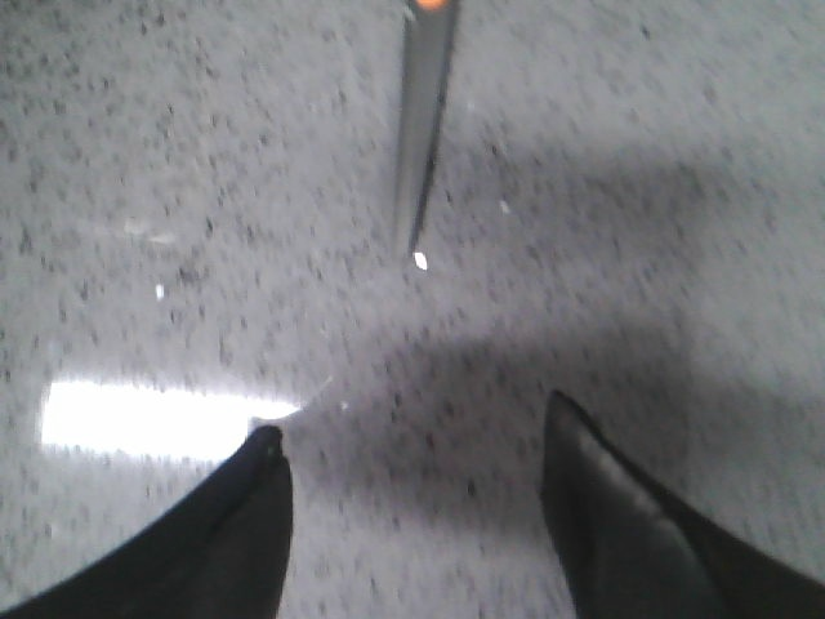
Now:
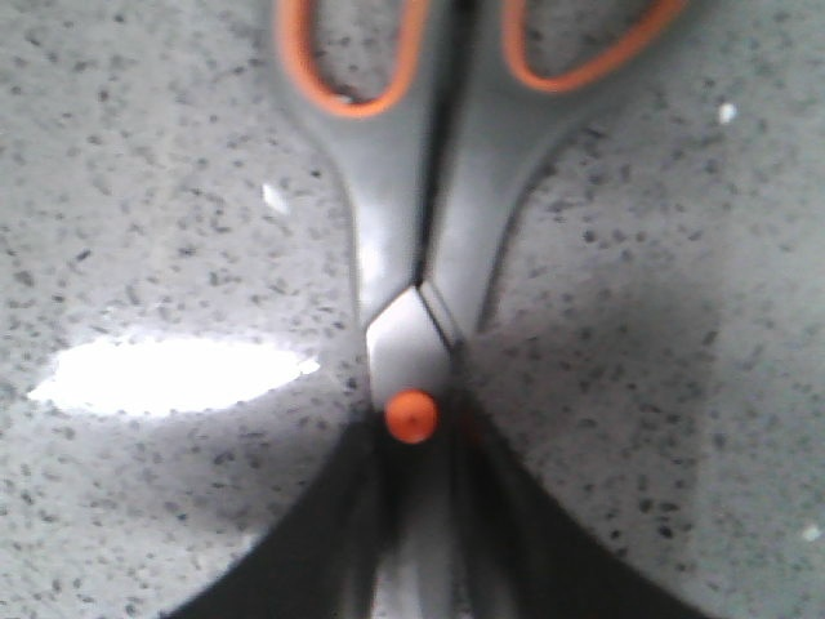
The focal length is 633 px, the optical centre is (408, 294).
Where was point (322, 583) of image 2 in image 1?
on the gripper
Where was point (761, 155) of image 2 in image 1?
out of view
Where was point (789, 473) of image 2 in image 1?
[681, 62]
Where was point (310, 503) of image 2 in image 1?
on the gripper
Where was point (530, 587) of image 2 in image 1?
on the gripper
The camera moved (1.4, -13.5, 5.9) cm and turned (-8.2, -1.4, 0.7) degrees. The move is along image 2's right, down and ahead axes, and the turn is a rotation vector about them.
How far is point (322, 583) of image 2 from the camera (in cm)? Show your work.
Same point in image 1: it moves with the camera, so can't triangulate
Estimated depth ≈ 6.8 cm
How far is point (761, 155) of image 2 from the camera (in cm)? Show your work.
Same point in image 1: out of view, so can't triangulate
Estimated depth ≈ 11.8 cm
